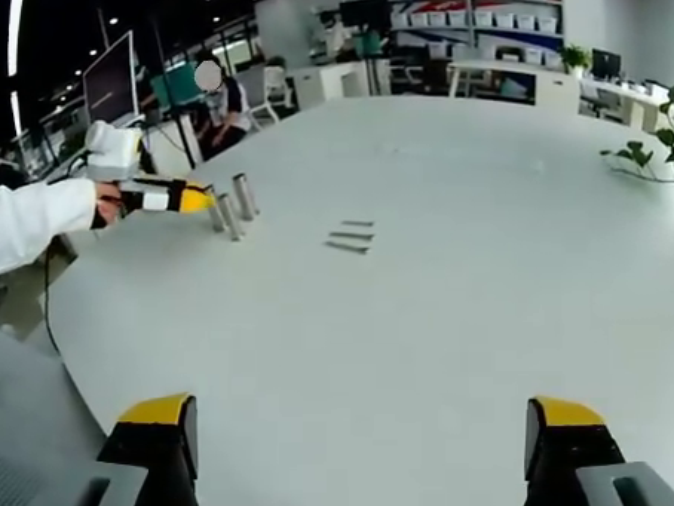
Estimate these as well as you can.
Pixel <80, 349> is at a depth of 27.4 centimeters.
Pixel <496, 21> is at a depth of 342.1 centimeters.
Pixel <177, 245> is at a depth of 41.7 centimeters.
